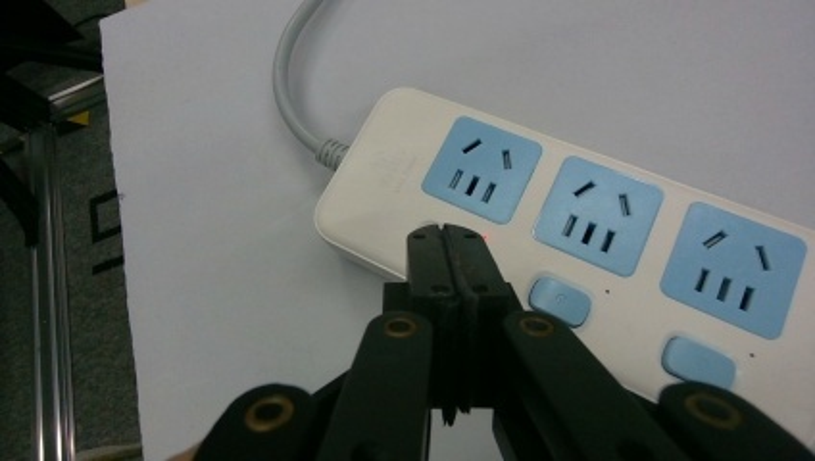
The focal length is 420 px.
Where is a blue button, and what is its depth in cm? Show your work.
Pixel: (560, 298)
Endpoints: (533, 287), (588, 314)
Size in the image = √((588 - 533)² + (314 - 287)²) = 61 px
True size ≈ 1.8 cm
Distance = focal length · true size / size in the image = 420 · 1.8 / 61 = 12.4 cm
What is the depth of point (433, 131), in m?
0.16
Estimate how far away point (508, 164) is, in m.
0.15
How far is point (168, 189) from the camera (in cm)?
20.4
